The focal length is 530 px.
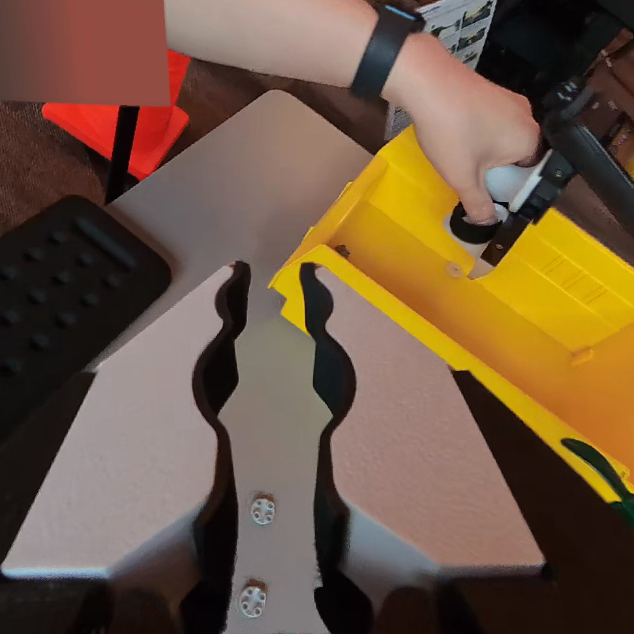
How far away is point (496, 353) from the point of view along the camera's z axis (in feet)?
1.639

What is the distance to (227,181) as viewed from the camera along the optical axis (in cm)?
47.1

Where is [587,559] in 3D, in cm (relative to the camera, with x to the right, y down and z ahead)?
(3.3, 3.0, 6.7)

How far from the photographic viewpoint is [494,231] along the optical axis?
0.421 meters

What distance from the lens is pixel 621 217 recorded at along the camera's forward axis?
1.161 feet

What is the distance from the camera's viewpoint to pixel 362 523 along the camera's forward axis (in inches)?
2.75

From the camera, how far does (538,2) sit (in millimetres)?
1567

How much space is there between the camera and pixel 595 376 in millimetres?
497

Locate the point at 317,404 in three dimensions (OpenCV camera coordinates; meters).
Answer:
(0.000, 0.065, 0.394)

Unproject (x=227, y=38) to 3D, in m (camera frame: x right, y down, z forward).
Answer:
(-0.059, -0.184, 0.342)

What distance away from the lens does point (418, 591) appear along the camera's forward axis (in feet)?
0.203

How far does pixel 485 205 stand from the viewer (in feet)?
1.343
